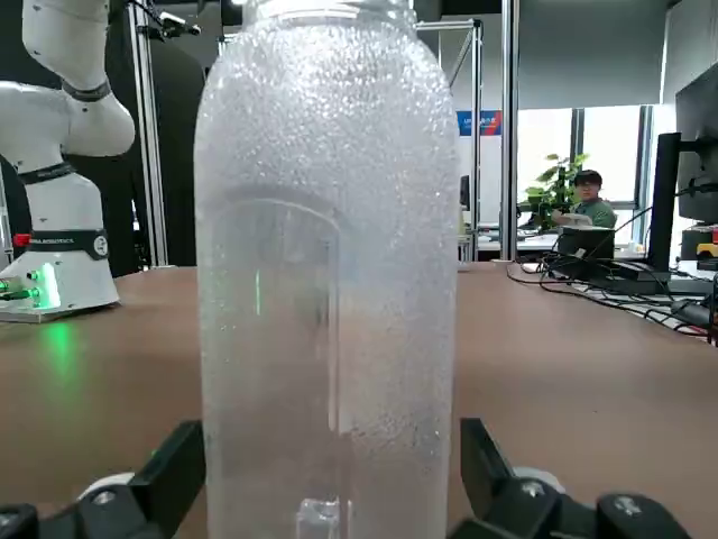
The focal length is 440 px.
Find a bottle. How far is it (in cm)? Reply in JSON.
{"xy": [328, 185], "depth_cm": 11.2}
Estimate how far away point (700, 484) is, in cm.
26.8
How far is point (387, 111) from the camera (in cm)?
11.4
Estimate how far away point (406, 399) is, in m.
0.127
